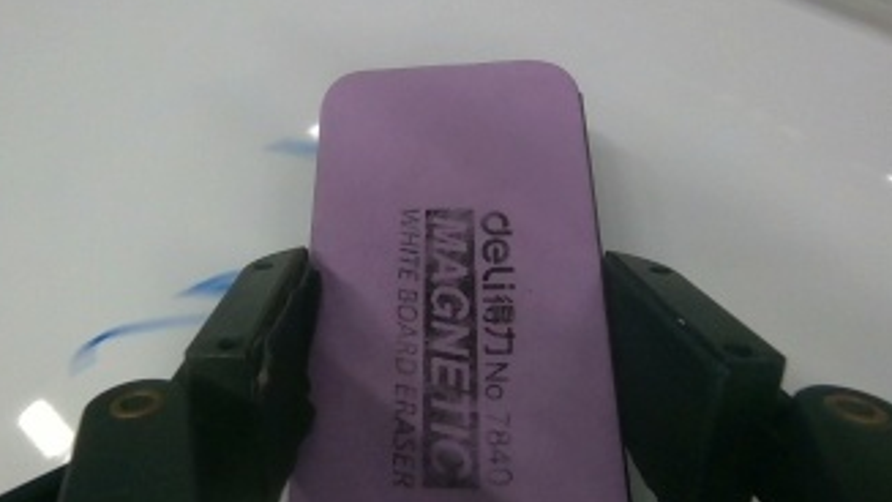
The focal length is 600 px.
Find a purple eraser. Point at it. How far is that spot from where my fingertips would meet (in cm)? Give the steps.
Where the fingertips would meet: at (441, 301), depth ≈ 11.2 cm
Purple eraser: at (462, 486), depth ≈ 7.9 cm
Ahead = object depth − fingertip depth = 7.9 − 11.2 = -3.3 cm
Right of the fingertips ≈ 0.0 cm
Down from the fingertips ≈ 2.3 cm
Straight-line distance = √(ahead² + right² + down²) = √((-3.3)² + 0.0² + 2.3²) = 4.0 cm
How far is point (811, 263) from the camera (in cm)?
12.3
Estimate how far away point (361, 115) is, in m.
0.099
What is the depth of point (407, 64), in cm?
15.4
